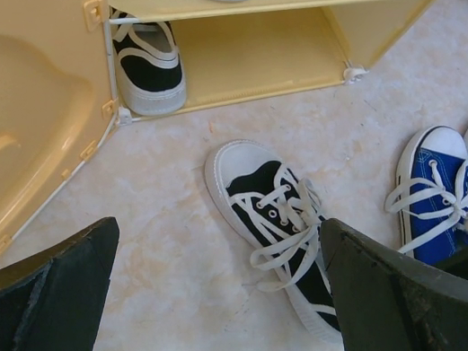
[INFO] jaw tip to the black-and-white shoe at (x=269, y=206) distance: 22.1 cm.
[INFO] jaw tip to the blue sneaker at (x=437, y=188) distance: 37.2 cm.
